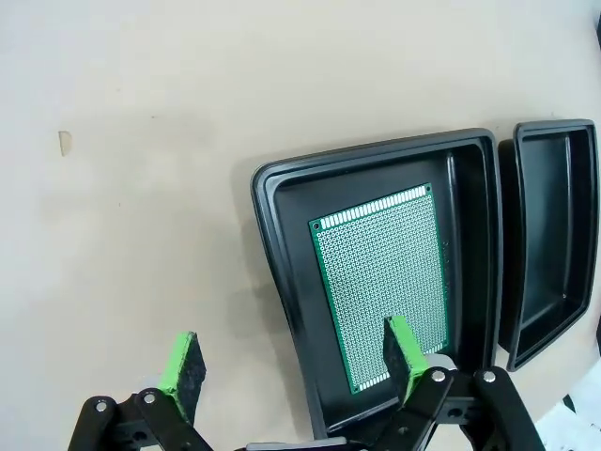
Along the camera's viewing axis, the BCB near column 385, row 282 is 19.3 cm out.
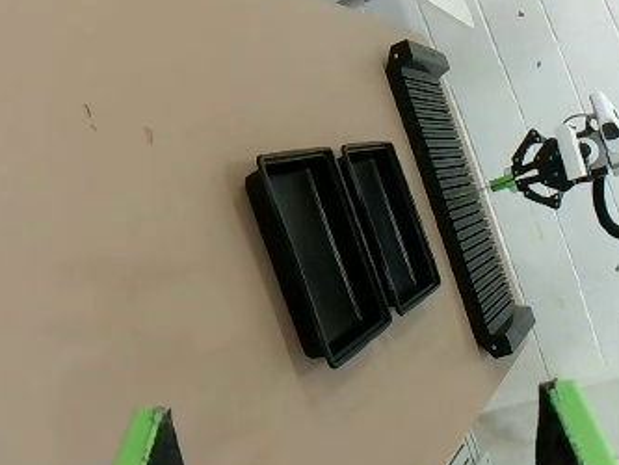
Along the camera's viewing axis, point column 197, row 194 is 52.0 cm out.
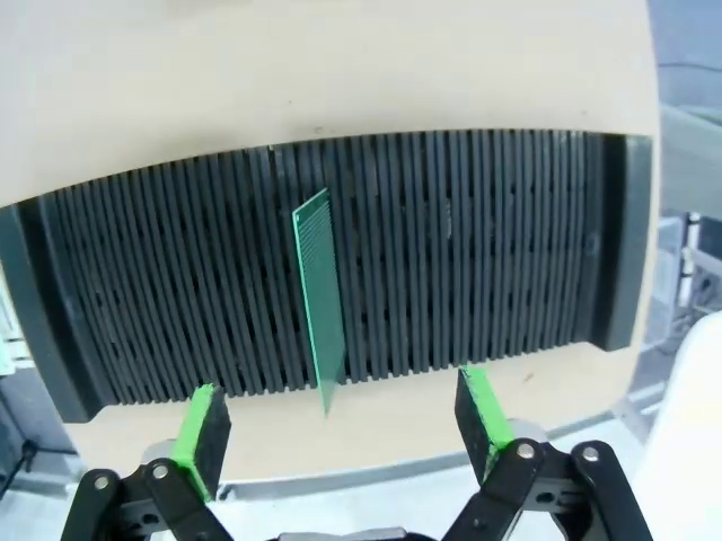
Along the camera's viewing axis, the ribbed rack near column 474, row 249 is 28.1 cm out.
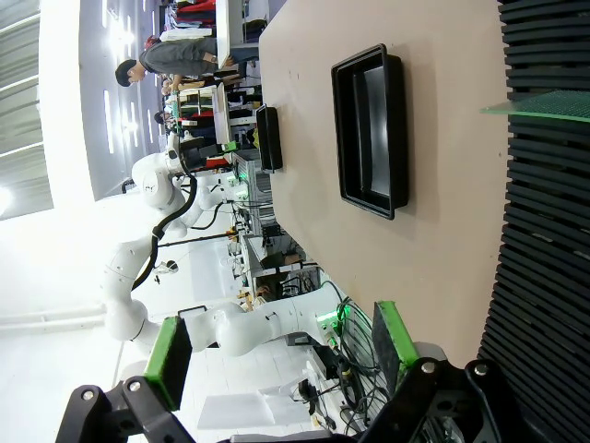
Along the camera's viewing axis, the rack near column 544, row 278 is 18.1 cm out.
